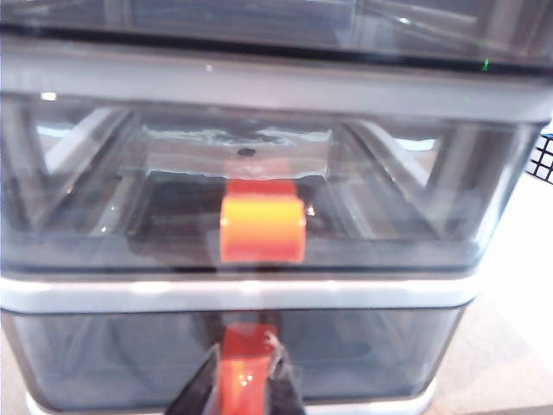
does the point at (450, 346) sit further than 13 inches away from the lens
no

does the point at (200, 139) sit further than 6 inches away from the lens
no

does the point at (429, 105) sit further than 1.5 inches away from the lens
yes

